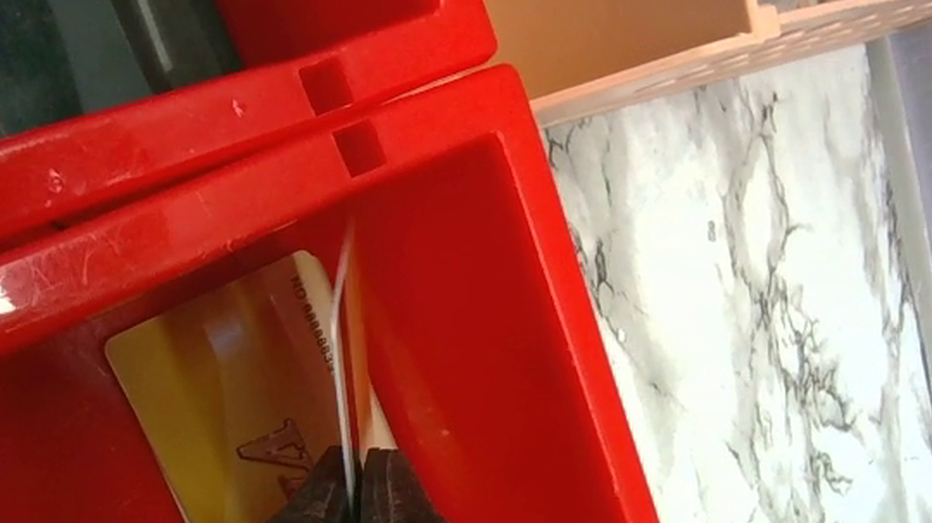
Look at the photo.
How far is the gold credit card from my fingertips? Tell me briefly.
Around 0.044m, I'd say.
